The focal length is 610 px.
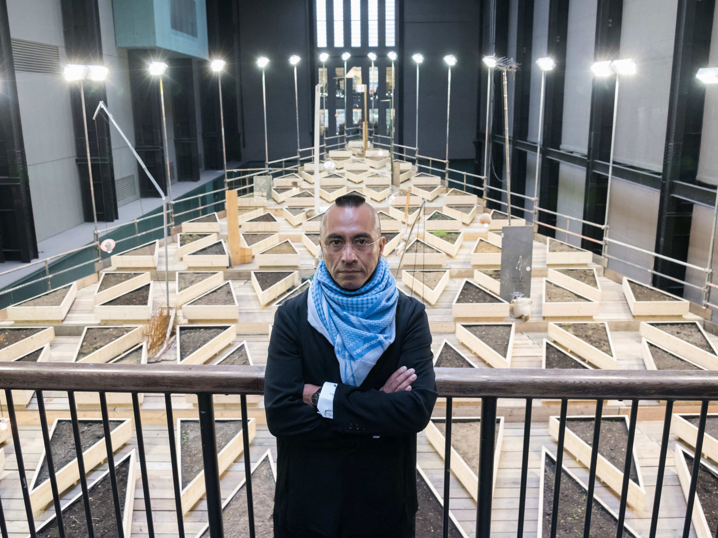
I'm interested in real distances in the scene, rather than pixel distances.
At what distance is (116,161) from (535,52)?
42.7 feet

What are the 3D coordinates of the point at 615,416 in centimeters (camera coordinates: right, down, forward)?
(260, 150, 617)

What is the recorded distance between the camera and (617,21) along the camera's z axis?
43.8 feet

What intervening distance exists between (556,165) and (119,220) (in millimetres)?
12141

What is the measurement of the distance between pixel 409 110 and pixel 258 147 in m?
6.72

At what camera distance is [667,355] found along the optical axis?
7340 mm

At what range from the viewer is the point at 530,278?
9281 mm

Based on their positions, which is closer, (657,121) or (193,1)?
(657,121)

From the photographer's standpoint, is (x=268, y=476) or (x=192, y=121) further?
(x=192, y=121)

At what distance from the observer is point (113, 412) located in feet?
22.5

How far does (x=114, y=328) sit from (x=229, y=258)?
10.3 ft

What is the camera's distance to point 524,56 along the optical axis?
19688 mm

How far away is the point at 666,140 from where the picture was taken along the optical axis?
34.9 feet

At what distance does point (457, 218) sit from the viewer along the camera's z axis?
14.1 meters

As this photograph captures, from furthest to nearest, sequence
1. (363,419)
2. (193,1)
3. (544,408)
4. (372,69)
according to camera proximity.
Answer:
(372,69), (193,1), (544,408), (363,419)

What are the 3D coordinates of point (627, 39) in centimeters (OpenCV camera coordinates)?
(582, -497, 1318)

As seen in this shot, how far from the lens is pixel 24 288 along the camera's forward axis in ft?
34.0

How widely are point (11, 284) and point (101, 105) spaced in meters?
4.87

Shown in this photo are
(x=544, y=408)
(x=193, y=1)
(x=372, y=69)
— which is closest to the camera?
(x=544, y=408)

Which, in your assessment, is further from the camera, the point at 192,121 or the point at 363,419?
the point at 192,121

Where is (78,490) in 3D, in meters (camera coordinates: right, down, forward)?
(-2.51, 1.98, 5.46)

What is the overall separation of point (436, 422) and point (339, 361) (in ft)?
15.6

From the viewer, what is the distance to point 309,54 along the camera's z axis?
25438mm
